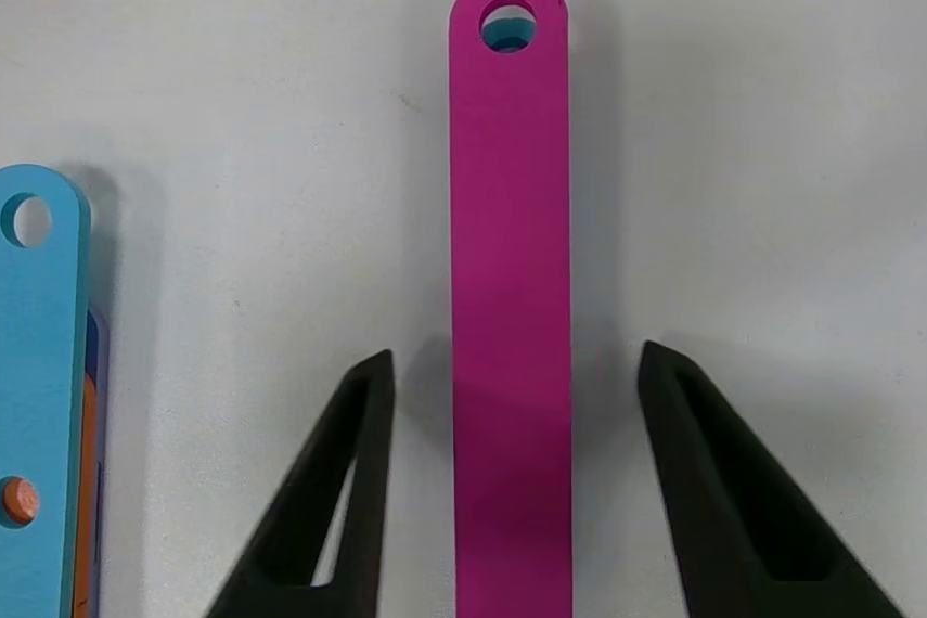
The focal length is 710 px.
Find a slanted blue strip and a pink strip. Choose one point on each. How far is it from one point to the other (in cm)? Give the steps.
Slanted blue strip: pixel (26, 345), depth ≈ 12.4 cm
Pink strip: pixel (507, 88), depth ≈ 11.5 cm
Gap in the image plane ≈ 9.4 cm
Depth gap = 12.4 - 11.5 = 0.9 cm
Distance = sqrt(gap in the image plane^2 + depth gap^2) = sqrt(9.4^2 + 0.9^2) = 9.4 cm
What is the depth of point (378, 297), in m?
0.130
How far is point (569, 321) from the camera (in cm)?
12.7
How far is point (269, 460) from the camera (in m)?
0.133
